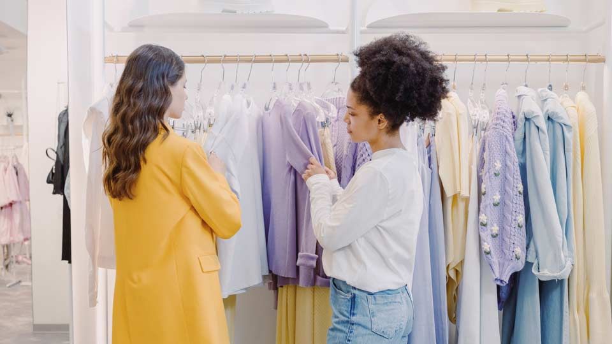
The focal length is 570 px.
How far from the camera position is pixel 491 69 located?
9.53 ft

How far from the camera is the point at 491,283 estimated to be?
2.31 metres

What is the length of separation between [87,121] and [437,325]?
1.60 metres

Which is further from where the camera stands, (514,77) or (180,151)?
(514,77)

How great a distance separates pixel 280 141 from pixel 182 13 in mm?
784

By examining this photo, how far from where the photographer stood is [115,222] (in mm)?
1889

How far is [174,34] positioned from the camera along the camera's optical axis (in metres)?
2.93

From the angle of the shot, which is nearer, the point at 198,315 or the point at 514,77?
the point at 198,315

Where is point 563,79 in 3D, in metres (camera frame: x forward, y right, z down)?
(2.88, 1.30, -0.46)

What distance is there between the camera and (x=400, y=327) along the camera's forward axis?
168cm

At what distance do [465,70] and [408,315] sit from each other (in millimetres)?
1599

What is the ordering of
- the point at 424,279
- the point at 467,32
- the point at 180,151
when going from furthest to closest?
1. the point at 467,32
2. the point at 424,279
3. the point at 180,151

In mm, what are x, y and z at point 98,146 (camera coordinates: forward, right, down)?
(2219, -806, -100)

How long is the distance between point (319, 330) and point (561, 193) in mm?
1112

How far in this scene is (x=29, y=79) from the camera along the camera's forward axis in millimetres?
2252

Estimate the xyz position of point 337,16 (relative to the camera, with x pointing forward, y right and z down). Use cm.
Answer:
(296, 16, -81)

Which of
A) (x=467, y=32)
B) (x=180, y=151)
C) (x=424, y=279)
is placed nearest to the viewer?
(x=180, y=151)

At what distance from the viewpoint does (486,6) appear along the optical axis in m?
2.64

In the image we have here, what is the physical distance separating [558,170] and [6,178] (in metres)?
2.15

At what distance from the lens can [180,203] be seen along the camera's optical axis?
181 cm

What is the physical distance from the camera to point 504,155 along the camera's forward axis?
2219 millimetres

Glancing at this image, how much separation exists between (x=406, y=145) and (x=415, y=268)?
48 cm
